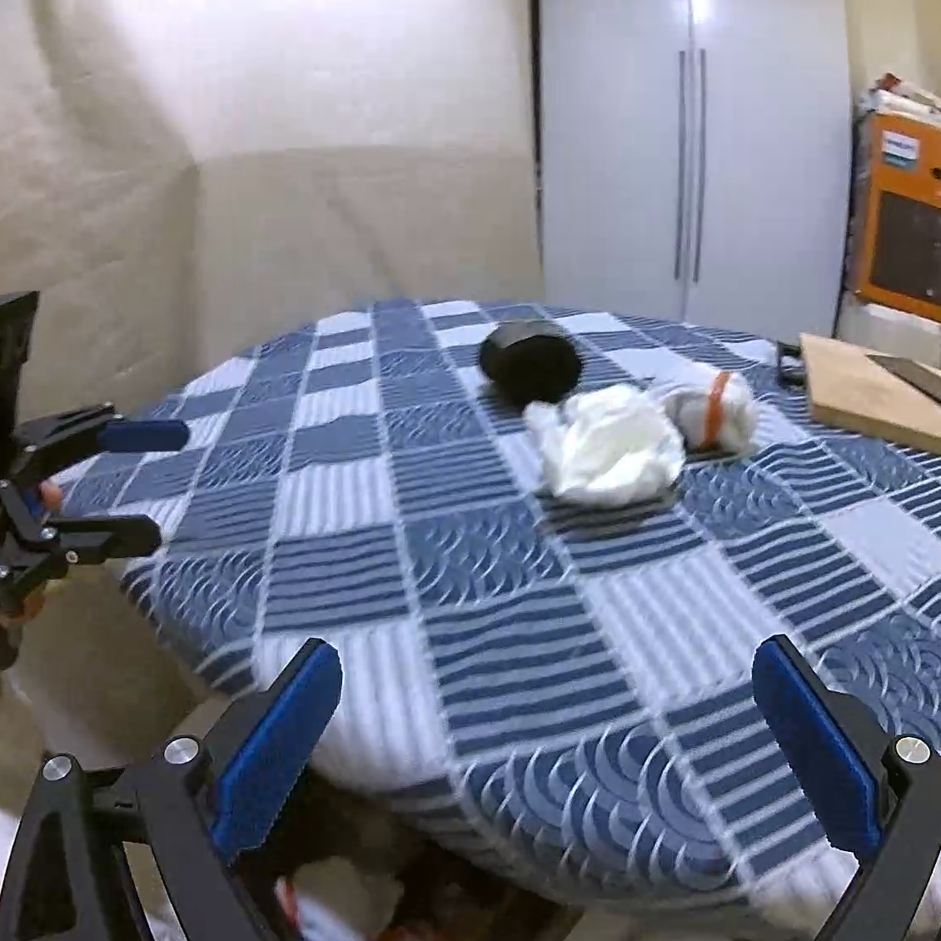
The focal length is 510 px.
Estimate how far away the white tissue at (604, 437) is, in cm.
28.1
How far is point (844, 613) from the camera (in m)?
0.208
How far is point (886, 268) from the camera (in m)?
1.007
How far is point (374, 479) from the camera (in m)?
0.309
